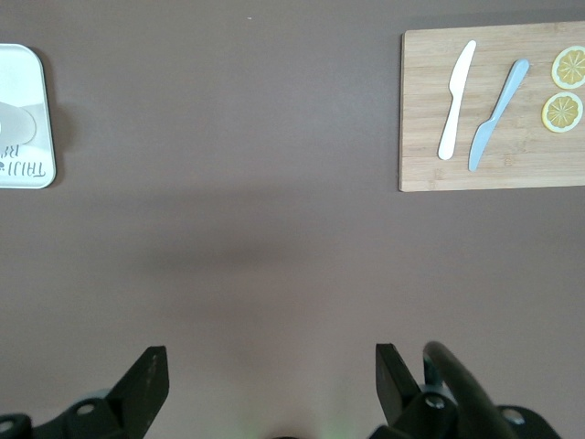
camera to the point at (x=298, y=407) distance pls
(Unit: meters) 0.667 m.
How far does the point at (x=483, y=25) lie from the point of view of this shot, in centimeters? 52.4 cm.
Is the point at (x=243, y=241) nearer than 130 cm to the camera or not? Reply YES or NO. YES.
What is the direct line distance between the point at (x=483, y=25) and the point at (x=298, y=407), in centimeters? 71.7 cm.
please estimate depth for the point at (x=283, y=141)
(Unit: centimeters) 56.6 cm.
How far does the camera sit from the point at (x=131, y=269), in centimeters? 61.5 cm.
